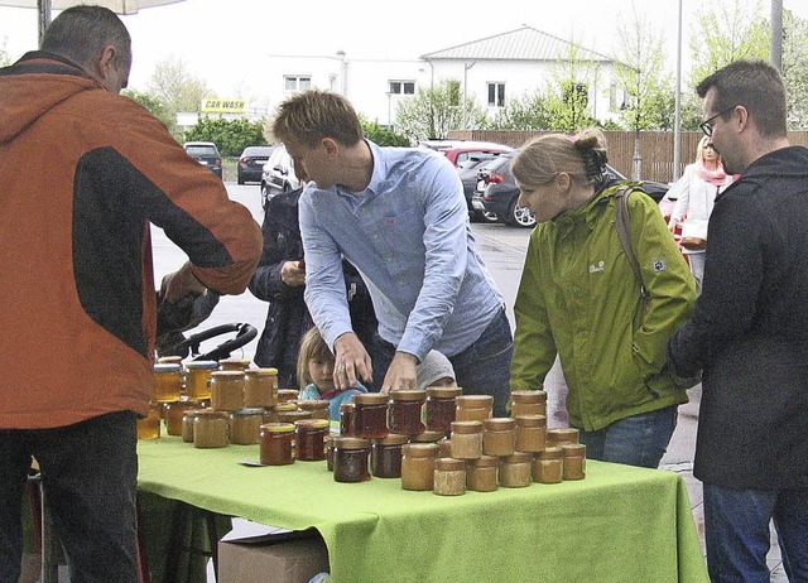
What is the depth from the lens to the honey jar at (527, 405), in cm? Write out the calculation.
Edges: (509, 403), (546, 403)
Real span across the line of sight ≈ 9.5 cm
Apparent span = 546 - 509 = 37 px
Focal length ≈ 1300 px
Distance from the camera = focal length · real span / apparent span = 1300 · 9.5 / 37 = 333.8 cm
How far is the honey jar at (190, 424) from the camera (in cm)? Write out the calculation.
Edges: (196, 408), (184, 442)
Real span across the line of sight ≈ 10.3 cm
Apparent span = √((196 - 184)² + (442 - 408)²) = 36 px
Distance from the camera = focal length · real span / apparent span = 1300 · 10.3 / 36 = 371.9 cm
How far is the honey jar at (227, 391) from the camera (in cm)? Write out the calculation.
Edges: (228, 370), (228, 412)
Real span across the line of sight ≈ 11.6 cm
Apparent span = 412 - 370 = 42 px
Distance from the camera = focal length · real span / apparent span = 1300 · 11.6 / 42 = 359.0 cm
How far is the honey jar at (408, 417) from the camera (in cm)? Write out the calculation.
Edges: (409, 390), (409, 438)
Real span across the line of sight ≈ 12.0 cm
Apparent span = 438 - 390 = 48 px
Distance from the camera = focal length · real span / apparent span = 1300 · 12.0 / 48 = 325.0 cm
